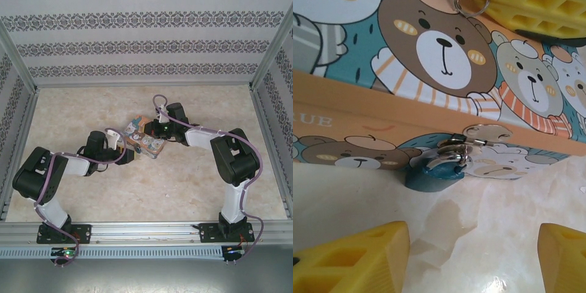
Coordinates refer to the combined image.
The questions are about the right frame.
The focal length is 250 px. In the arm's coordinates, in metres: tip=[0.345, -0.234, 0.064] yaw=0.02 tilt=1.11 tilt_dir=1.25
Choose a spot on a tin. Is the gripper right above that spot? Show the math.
Tin: at (401, 113)
Spot straight below the gripper: (420, 250)
Offset right in the picture ≈ -0.040 m
Offset up in the picture ≈ 0.031 m
Picture right, in the arm's axes = (cos(yaw), sin(yaw)) = (cos(0.02), sin(0.02)) = (1.000, 0.020)
Picture up, in the arm's axes = (-sin(yaw), cos(yaw)) = (-0.020, 1.000)
Move = offset right · picture right + offset up · picture up = -0.040 · (1.000, 0.020) + 0.031 · (-0.020, 1.000) = (-0.041, 0.030) m
New position = tip + move = (0.345, -0.234) + (-0.041, 0.030) = (0.304, -0.204) m
Distance to move = √((-0.041)² + 0.030²) = 0.051 m
Lined up (within 0.02 m)? 0.051 ≥ 0.02, so no
